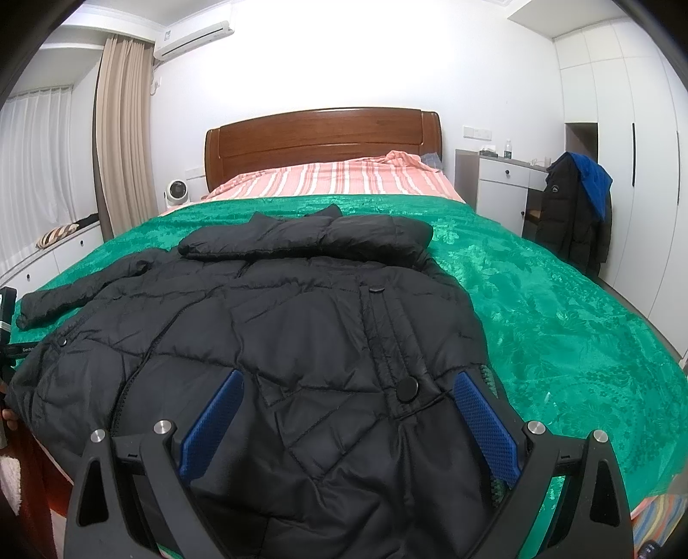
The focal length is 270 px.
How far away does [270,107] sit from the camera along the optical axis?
165.1cm

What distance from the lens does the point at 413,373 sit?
16.0cm

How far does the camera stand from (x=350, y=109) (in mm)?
1618

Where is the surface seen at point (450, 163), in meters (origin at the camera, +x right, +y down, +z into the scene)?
(0.866, -1.087, 1.827)

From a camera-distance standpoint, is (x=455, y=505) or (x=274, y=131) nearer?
(x=455, y=505)

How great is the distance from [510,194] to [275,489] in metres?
1.961

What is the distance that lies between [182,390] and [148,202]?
8.693 feet

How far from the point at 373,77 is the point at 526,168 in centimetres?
133.9

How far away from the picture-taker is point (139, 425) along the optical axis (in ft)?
0.384

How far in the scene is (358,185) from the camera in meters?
1.386

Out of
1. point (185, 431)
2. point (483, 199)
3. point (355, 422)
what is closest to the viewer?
point (185, 431)

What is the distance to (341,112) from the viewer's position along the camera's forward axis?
162.9 cm

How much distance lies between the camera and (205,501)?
91 millimetres

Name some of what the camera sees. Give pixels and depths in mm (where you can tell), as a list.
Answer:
- black snap button (407, 389): 155 mm
- wooden headboard (323, 142): 1723 mm
- black quilted puffer jacket (275, 344): 191 mm
- green bedspread (559, 310): 278 mm
- blue hood (595, 185)

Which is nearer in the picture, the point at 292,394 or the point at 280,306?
the point at 292,394

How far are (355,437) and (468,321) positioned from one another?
13.1 cm

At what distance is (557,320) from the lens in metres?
0.260

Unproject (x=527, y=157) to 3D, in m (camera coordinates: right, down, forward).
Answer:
(1.656, -1.255, 1.694)
